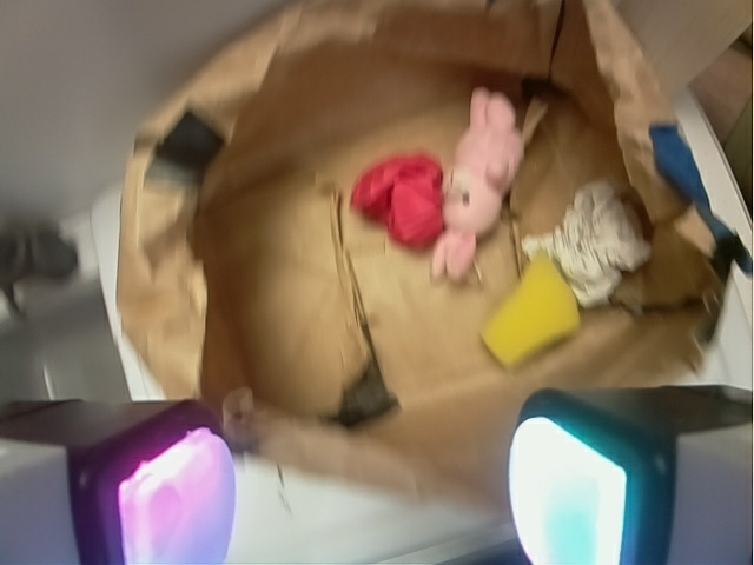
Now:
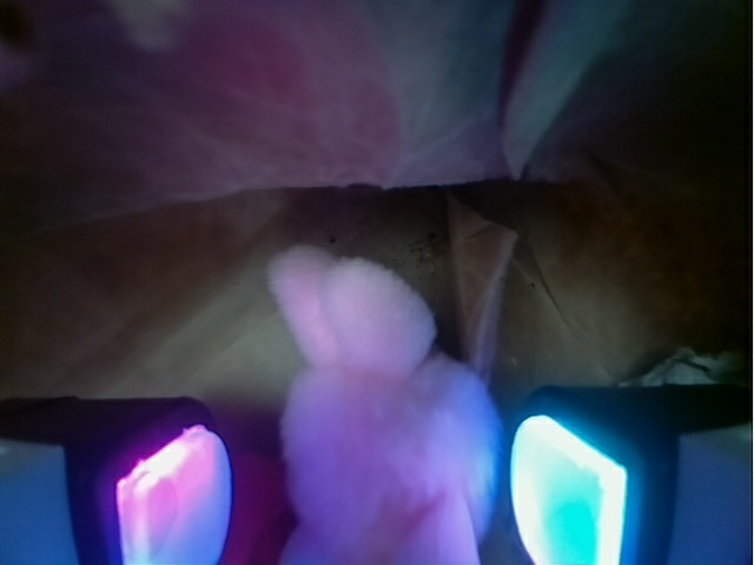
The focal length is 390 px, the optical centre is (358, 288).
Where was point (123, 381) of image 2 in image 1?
[387, 133]
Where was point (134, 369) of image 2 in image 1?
[393, 130]
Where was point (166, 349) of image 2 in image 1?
[407, 127]
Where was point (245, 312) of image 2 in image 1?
[440, 123]
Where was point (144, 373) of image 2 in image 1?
[396, 132]
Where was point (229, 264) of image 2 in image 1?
[441, 103]
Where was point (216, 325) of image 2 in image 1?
[428, 125]
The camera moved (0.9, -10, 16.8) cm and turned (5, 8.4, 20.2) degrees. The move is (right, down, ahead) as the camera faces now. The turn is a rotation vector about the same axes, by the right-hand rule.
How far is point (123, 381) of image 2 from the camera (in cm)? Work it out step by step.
In image 1: (387, 133)
Lens distortion: too large to triangulate
Depth by eye ≈ 9.8 cm
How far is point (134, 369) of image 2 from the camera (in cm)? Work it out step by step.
In image 1: (393, 130)
Lens distortion: small
With the camera's turn undone = (393, 130) rotated by (-5, -8.4, -20.2) degrees = (287, 174)
Disparity in y = 174 − 369 = -195 px
Pixels from centre = 174 − 288 = -114 px
Depth = (focal length × move down − pixels from centre × move ahead) ÷ disparity = (390 × (-10) − (-114) × 16.8) ÷ (-195) = (-3900 − (-1915.2)) ÷ (-195) = -1984.8 ÷ (-195) = 10.2 cm
